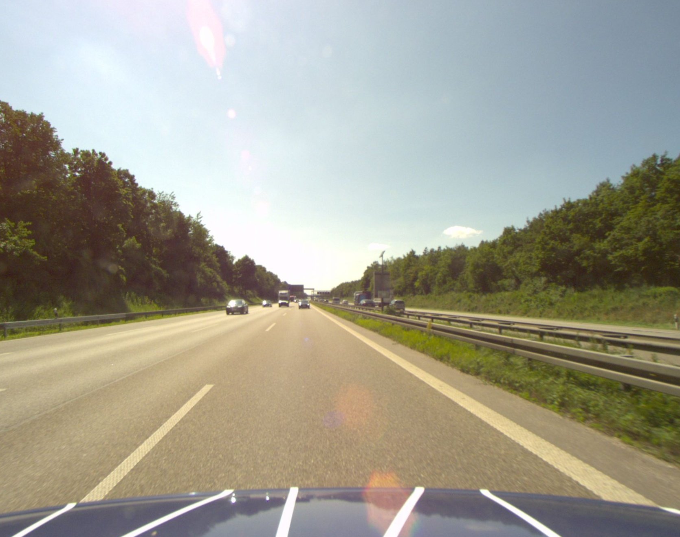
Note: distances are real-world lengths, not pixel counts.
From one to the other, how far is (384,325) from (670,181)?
37469 millimetres

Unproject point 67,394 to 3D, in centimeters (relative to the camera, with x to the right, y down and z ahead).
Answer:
(-509, 232, 609)

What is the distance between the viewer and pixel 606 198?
49.1m

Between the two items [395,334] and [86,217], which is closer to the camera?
[395,334]

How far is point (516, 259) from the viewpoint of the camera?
2312 inches

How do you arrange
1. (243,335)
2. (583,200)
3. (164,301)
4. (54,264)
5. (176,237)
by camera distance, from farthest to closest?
(176,237) → (583,200) → (164,301) → (54,264) → (243,335)

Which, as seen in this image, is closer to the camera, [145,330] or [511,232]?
[145,330]

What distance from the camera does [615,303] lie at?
36093 mm

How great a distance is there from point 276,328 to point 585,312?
3140cm

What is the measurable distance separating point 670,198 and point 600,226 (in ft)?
17.9

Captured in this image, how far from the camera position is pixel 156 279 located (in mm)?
49162

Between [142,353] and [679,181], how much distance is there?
48.1 metres

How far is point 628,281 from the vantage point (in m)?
39.5

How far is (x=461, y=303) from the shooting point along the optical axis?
6547 cm

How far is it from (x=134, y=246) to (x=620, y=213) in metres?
55.1

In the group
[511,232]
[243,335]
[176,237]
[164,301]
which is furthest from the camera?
[511,232]

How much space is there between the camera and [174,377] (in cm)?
754

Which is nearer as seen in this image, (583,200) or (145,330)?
(145,330)

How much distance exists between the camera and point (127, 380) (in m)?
7.22

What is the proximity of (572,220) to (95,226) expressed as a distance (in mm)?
52698

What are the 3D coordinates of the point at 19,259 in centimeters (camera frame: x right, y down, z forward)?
(-2165, -67, 2249)

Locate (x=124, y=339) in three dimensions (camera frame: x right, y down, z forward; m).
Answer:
(-9.70, 3.16, 15.21)

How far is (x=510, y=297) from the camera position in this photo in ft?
175
